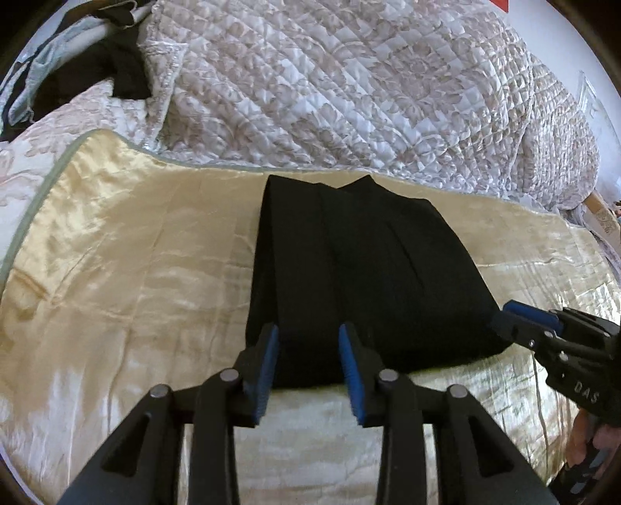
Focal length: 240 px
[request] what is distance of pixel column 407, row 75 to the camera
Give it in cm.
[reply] 30.9 centimeters
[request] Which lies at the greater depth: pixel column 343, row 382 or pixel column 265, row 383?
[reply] pixel column 343, row 382
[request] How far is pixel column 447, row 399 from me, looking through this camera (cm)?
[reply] 6.1 centimeters
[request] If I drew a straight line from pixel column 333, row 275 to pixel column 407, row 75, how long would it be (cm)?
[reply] 42.1 centimeters
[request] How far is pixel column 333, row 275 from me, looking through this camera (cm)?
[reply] 16.9 centimeters
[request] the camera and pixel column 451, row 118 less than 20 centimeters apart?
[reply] no
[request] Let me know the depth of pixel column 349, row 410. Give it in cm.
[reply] 13.2 centimeters
